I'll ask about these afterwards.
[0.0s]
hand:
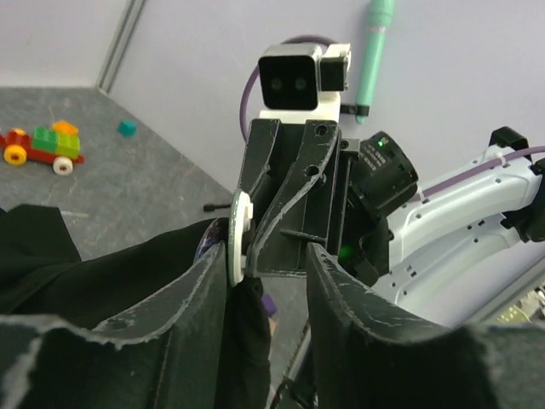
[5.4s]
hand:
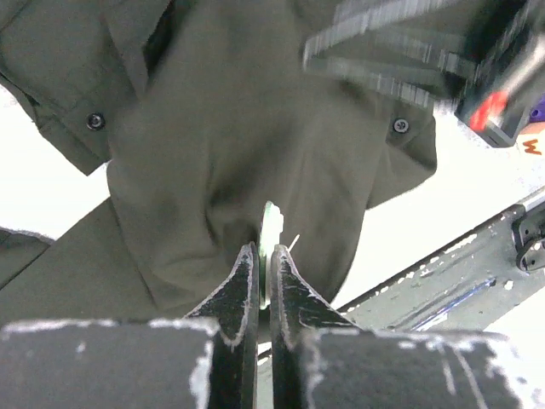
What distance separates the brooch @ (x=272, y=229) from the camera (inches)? 5.5 inches
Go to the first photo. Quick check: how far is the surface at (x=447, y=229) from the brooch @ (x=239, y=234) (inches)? 11.7 inches
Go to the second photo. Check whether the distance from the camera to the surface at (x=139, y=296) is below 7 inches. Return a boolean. False
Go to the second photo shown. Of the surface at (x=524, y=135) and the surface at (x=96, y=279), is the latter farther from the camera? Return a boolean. False
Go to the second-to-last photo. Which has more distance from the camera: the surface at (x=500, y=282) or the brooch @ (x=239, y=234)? The surface at (x=500, y=282)
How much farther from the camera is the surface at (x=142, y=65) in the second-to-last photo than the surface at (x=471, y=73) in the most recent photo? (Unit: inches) 27.8 inches
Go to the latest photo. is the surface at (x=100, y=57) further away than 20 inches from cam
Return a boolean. False
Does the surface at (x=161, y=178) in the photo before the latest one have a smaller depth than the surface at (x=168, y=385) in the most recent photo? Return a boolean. False
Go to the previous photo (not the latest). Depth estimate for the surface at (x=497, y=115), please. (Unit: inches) 26.2 inches
